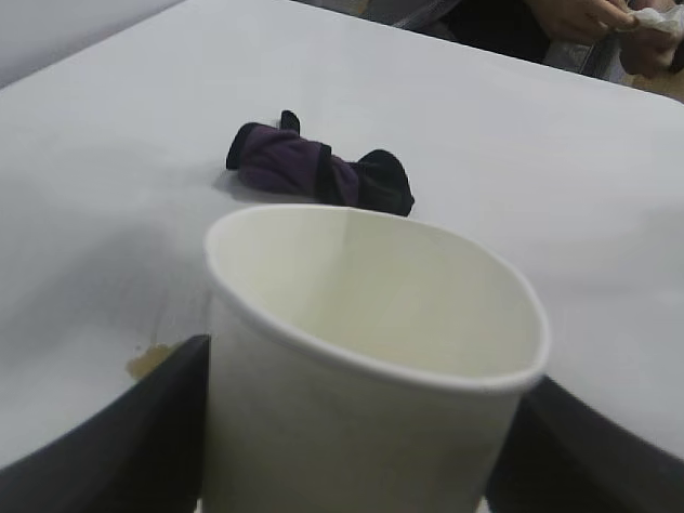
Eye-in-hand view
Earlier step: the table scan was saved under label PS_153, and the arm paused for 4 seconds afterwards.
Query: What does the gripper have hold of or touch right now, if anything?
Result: It appears to be holding a pale, cup-like container between its dark fingers.
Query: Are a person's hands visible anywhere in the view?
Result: Yes, at the top right.
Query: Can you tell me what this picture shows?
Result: A pale cup-like container is in front of the camera above a white table, with a dark purple and black bundle lying behind it and a person's hands at the top right.
Query: Can you tell if point (x=630, y=420) is closer to the camera than point (x=464, y=437)?
Result: no
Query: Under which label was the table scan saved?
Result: The table scan was saved under label PS_153.
Query: Find the distance between point (x=464, y=437) and the cup located at (x=363, y=407). (in centimetres) Leave out the unit.
Result: 1.7
